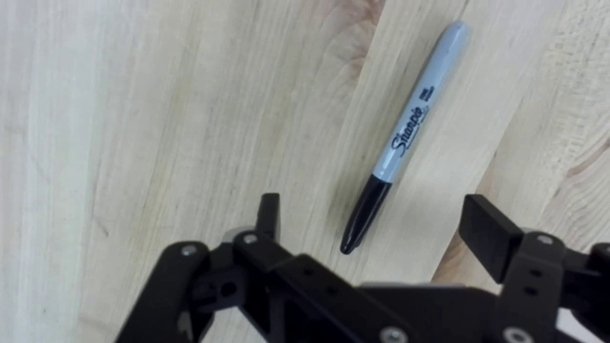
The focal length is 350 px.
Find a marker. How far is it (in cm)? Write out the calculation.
Location: (404, 135)
Endpoints: (341, 252), (462, 21)
Size in the image = sqrt((462 - 341)^2 + (252 - 21)^2) = 261 px
Actual size: about 13.7 cm
Depth = focal length * actual size / size in the image = 350 * 13.7 / 261 = 18.4 cm
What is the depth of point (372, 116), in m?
0.19
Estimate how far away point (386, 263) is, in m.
0.22
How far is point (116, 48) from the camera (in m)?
0.19
